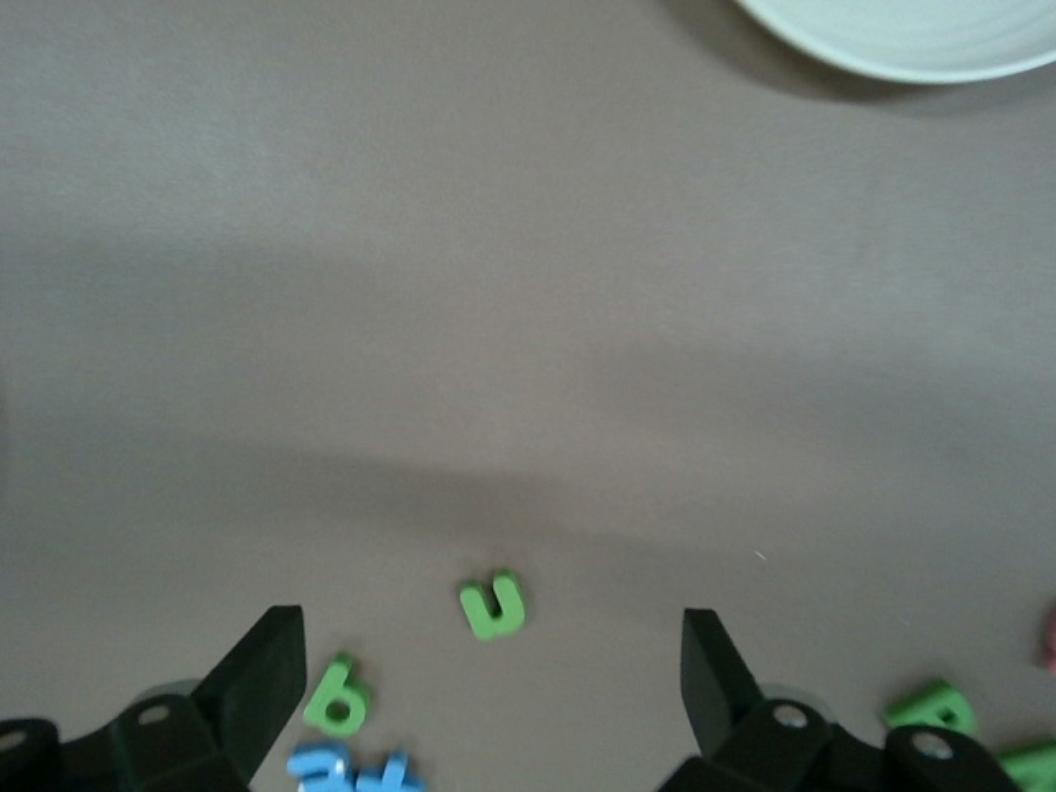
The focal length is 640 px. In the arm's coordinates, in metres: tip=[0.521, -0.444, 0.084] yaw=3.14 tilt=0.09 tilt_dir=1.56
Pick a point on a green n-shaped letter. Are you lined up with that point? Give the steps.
Green n-shaped letter: pixel (339, 702)
Spot straight below the gripper: (507, 516)
Gap right in the picture ~ -0.076 m
Gap up in the picture ~ -0.084 m
Picture right, in the arm's axes = (cos(yaw), sin(yaw)) = (cos(3.14), sin(3.14)) = (-1.000, 0.002)
Picture up, in the arm's axes = (-sin(yaw), cos(yaw)) = (-0.002, -1.000)
Move = gap right * picture right + gap up * picture up = -0.076 * (-1.000, 0.002) + (-0.084) * (-0.002, -1.000) = (0.076, 0.084) m
Target = tip + move = (0.521, -0.444) + (0.076, 0.084) = (0.597, -0.360) m
Length of the move = sqrt(0.076**2 + 0.084**2) = 0.113 m
Lined up (within 0.02 m)? 0.113 >= 0.02, so no
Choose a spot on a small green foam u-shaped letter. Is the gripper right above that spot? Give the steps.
Small green foam u-shaped letter: pixel (497, 619)
Spot straight below the gripper: (507, 516)
Gap right in the picture ~ -0.005 m
Gap up in the picture ~ -0.042 m
Picture right, in the arm's axes = (cos(yaw), sin(yaw)) = (cos(3.14), sin(3.14)) = (-1.000, 0.002)
Picture up, in the arm's axes = (-sin(yaw), cos(yaw)) = (-0.002, -1.000)
Move = gap right * picture right + gap up * picture up = -0.005 * (-1.000, 0.002) + (-0.042) * (-0.002, -1.000) = (0.005, 0.042) m
Target = tip + move = (0.521, -0.444) + (0.005, 0.042) = (0.526, -0.402) m
Length of the move = sqrt(0.005**2 + 0.042**2) = 0.042 m
Lined up (within 0.02 m)? 0.042 >= 0.02, so no
